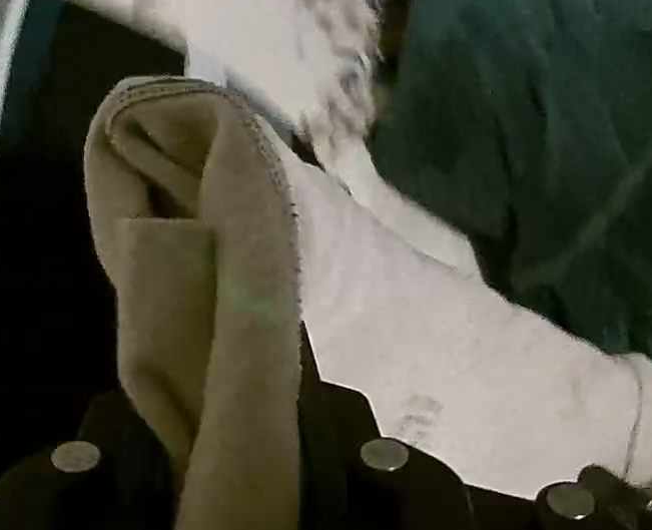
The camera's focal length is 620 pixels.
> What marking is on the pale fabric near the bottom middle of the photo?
A faint grey smudge or print.
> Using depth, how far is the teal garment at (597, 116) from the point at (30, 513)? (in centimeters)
Approx. 62.8 centimeters.
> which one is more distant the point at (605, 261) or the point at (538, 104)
The point at (605, 261).
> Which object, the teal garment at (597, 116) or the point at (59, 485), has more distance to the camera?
The teal garment at (597, 116).
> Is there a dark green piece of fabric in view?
Yes, at the upper right.
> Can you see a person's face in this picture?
No, there is no face in view.
